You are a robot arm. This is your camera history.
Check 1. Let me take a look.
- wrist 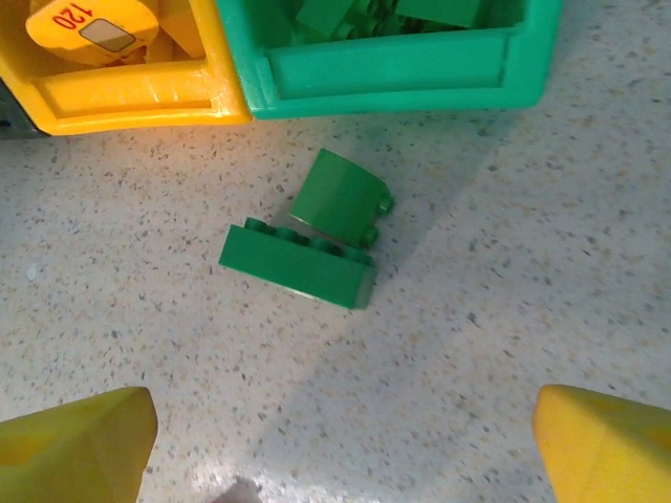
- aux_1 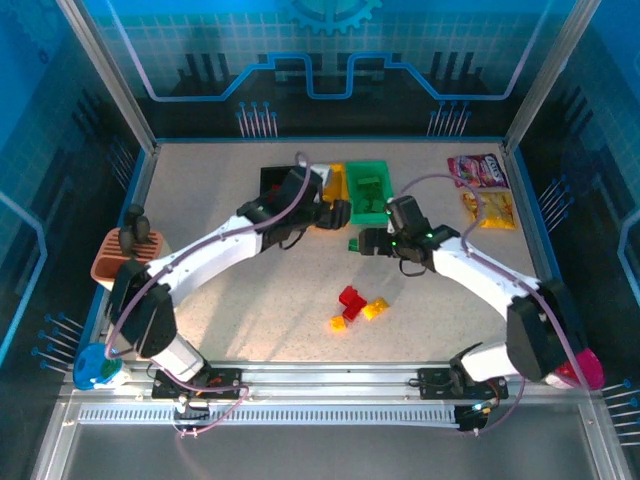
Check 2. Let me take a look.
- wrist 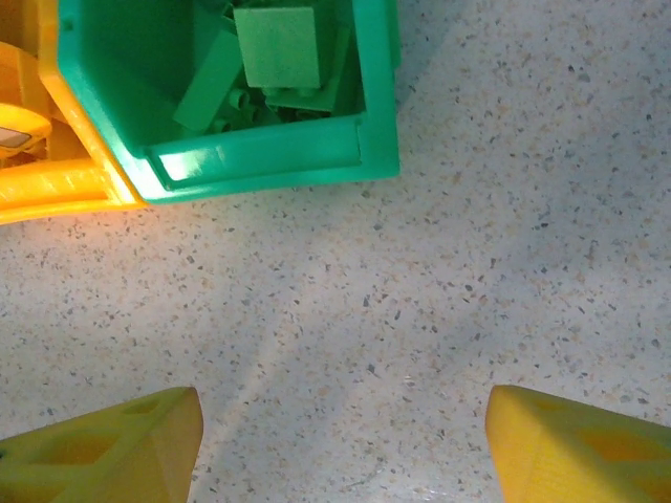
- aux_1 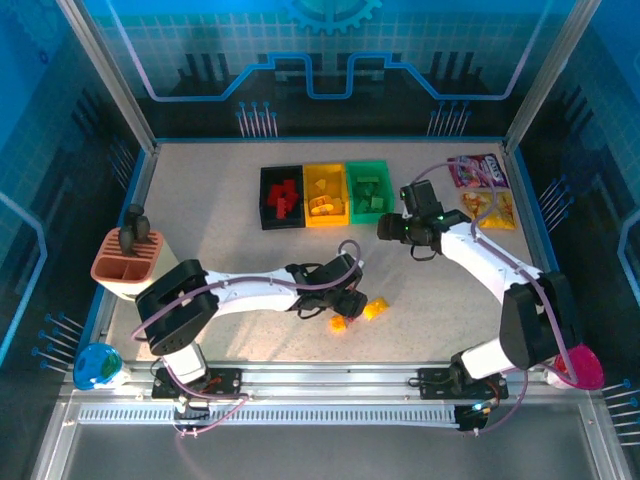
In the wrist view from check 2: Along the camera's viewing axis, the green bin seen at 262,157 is 17 centimeters out.
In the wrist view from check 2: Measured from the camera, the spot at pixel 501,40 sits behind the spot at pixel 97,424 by 12 centimeters.
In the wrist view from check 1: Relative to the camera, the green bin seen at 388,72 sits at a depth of 16 centimeters.
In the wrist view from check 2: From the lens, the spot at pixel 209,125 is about 19 centimeters away.
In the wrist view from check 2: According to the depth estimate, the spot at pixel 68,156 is 22 centimeters from the camera.
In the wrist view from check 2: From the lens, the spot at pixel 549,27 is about 19 centimeters away.
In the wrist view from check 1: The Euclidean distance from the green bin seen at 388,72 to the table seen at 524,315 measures 12 centimeters.
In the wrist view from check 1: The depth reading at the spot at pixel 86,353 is 23 centimeters.
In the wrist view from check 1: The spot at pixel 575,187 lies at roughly 17 centimeters from the camera.
